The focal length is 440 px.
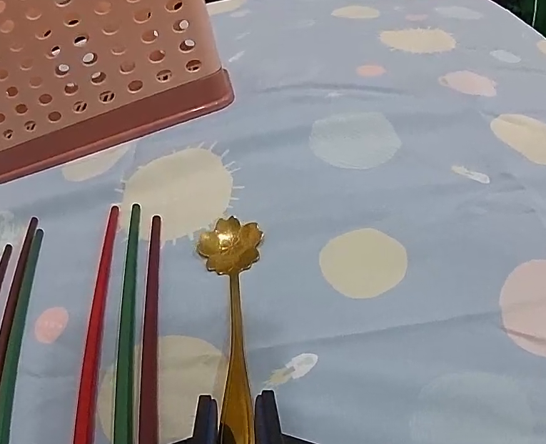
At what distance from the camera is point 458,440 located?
0.119 metres

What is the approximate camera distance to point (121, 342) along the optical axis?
0.529 ft

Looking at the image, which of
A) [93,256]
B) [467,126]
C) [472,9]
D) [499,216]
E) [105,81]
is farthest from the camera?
[472,9]

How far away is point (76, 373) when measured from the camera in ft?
0.517

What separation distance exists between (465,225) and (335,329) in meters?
0.076

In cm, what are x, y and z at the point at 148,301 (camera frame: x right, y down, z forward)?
(-5.1, 3.2, 17.6)

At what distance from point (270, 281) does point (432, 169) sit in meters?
0.098

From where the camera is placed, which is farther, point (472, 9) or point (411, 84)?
point (472, 9)

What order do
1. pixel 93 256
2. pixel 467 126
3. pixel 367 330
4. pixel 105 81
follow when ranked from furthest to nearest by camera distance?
pixel 105 81
pixel 467 126
pixel 93 256
pixel 367 330

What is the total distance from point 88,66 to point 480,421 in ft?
0.871

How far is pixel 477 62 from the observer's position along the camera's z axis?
28.9 cm

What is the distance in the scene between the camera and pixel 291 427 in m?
0.131

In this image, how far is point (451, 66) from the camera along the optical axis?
28.5 centimetres

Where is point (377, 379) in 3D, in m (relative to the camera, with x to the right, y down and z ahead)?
(0.036, 0.051, 0.139)

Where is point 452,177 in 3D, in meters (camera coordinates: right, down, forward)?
(0.086, -0.024, 0.201)

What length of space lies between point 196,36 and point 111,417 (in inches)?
8.40

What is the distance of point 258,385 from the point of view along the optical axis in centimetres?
14.4

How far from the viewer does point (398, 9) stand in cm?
38.6

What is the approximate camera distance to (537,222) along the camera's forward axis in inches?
6.89

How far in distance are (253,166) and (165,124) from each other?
80mm

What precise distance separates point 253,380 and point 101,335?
2.71 inches

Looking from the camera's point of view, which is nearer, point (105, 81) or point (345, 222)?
point (345, 222)

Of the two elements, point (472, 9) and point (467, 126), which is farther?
point (472, 9)
